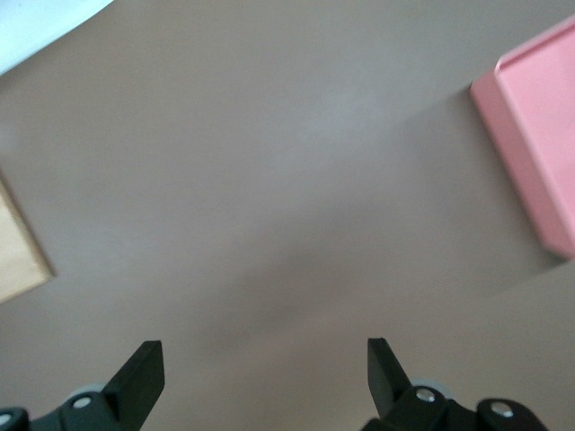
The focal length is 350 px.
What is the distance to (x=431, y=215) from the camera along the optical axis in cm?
57.5

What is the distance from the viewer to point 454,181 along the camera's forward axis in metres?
0.565

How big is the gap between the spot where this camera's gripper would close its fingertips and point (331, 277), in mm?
447

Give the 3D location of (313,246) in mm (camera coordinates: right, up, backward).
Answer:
(40, -51, -597)

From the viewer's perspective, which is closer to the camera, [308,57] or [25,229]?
[308,57]

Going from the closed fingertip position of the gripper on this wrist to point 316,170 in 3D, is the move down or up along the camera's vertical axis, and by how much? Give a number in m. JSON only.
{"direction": "up", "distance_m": 0.138}

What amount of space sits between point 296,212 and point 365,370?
307 mm

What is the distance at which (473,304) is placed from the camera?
58.7 centimetres

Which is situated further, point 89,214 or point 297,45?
point 89,214

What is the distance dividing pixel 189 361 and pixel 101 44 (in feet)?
1.893

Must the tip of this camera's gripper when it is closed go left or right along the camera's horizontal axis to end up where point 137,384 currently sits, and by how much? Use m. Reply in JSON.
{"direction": "left", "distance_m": 0.044}

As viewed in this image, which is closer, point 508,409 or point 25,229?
point 508,409

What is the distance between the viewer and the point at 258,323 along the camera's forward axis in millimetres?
621

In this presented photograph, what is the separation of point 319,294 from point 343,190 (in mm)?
184

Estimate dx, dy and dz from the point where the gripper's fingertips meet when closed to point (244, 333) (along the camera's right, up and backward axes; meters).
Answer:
(-0.070, -0.151, -0.462)

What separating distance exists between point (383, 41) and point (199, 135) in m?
0.334

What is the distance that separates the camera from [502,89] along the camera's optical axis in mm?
453

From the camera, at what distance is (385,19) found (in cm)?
54.1

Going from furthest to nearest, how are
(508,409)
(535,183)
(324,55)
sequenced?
(324,55) → (535,183) → (508,409)

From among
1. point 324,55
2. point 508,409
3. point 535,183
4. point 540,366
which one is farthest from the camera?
point 540,366

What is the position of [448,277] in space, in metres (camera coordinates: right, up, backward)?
(0.269, -0.103, -0.585)

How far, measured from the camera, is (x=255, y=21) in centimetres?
55.6

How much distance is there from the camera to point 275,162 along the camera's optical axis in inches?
22.97

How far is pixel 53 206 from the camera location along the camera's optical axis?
2.044 ft

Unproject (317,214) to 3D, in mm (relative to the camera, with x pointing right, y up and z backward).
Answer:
(47, 5, -589)

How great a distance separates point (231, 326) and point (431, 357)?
357 millimetres

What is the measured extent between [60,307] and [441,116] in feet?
2.484
